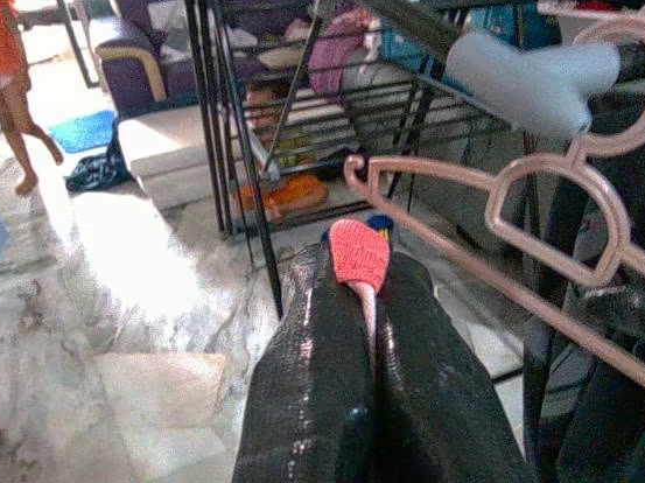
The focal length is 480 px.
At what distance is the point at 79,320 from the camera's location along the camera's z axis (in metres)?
1.242

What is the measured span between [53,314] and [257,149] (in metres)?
0.800

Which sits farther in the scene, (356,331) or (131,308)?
(131,308)

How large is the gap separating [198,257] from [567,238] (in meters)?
1.137

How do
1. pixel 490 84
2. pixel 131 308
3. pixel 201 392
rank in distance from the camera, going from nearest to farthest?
1. pixel 490 84
2. pixel 201 392
3. pixel 131 308

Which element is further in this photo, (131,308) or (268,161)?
(131,308)

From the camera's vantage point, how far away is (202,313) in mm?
1249

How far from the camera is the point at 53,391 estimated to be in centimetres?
106.3

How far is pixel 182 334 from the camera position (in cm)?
119.3

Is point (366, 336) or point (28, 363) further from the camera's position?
point (28, 363)

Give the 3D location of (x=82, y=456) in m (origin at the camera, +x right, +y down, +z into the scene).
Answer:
(-0.476, 0.427, 0.937)

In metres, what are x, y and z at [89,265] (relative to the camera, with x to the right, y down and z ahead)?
(-0.703, 0.072, 1.430)

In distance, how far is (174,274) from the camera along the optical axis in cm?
138.2

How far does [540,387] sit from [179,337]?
0.859m

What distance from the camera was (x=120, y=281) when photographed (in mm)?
1365

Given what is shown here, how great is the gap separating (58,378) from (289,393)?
1230 millimetres

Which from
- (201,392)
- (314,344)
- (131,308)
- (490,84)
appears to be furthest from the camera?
(131,308)

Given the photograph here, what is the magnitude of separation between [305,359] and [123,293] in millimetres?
1382

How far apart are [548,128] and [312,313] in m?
0.178

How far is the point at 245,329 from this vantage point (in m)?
1.198

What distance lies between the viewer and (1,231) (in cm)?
42.0

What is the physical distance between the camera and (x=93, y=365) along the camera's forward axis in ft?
3.668

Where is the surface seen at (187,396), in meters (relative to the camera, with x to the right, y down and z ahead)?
(-0.297, 0.340, 1.044)
